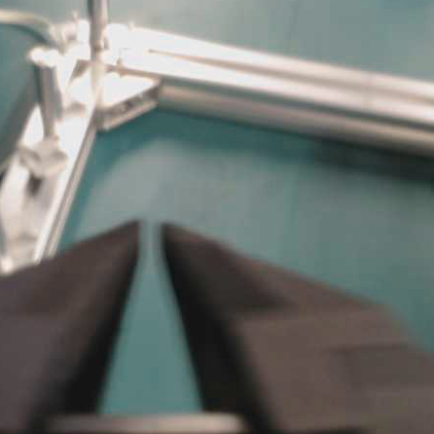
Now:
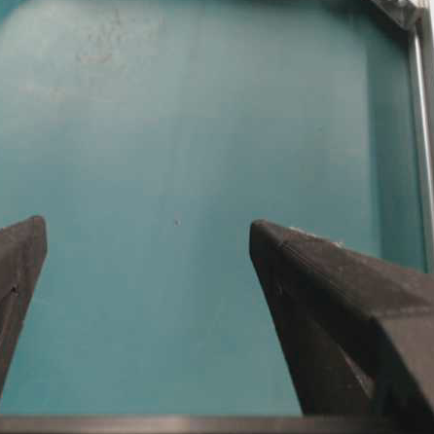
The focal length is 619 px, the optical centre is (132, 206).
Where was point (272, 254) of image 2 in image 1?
on the gripper
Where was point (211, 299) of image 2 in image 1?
out of view
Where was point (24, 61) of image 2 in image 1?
[127, 211]
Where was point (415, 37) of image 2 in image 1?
out of view
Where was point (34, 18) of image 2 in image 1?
[139, 168]
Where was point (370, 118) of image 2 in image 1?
out of view
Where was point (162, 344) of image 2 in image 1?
out of view
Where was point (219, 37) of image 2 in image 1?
[324, 202]
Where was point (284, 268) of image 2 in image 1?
on the gripper
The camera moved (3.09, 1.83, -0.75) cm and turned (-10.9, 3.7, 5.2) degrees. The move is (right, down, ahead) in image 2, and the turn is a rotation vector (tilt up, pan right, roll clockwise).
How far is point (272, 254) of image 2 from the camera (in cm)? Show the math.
In image 1: it moves with the camera, so can't triangulate
Depth ≈ 14.8 cm
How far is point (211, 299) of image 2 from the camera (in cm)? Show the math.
In image 1: out of view, so can't triangulate
Depth ≈ 28.1 cm
